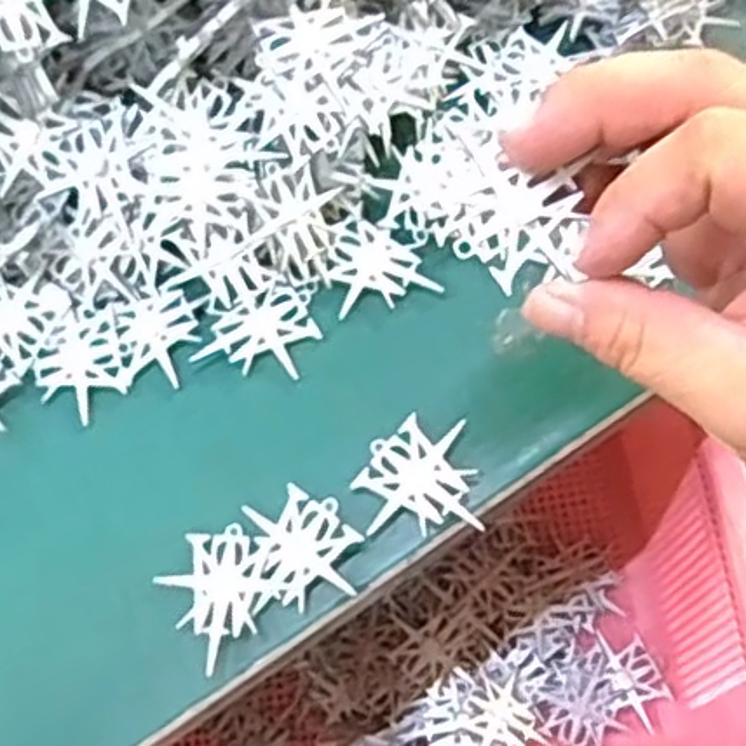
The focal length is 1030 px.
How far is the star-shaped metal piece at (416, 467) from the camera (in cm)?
30.7
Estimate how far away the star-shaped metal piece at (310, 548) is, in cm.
30.2
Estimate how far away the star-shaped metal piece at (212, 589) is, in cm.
29.9
